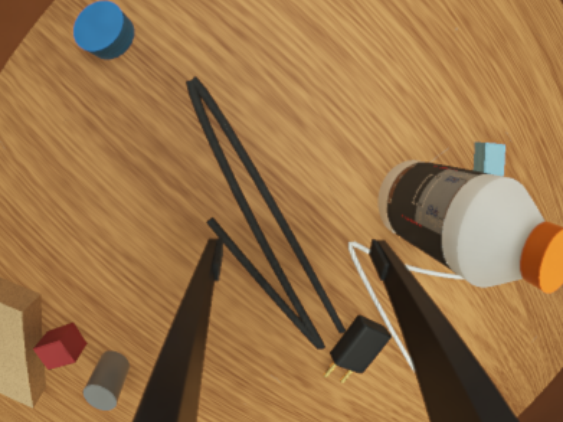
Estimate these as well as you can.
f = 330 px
Depth to the bottle at pixel (475,225), please.
A) 9.5 centimetres
B) 13.9 centimetres
B)
Depth to the block at pixel (488,157), please.
A) 23.1 centimetres
B) 33.9 centimetres
C) 15.7 centimetres
D) 10.6 centimetres
A)
Depth to point (166,192), please.
A) 42.3 centimetres
B) 21.7 centimetres
C) 11.2 centimetres
D) 5.7 centimetres
B)
Depth to the cylinder at pixel (104,30), please.
A) 9.1 centimetres
B) 16.3 centimetres
B)
Depth to the plug at pixel (359,346), please.
A) 68.5 centimetres
B) 24.5 centimetres
C) 48.7 centimetres
D) 34.6 centimetres
B)
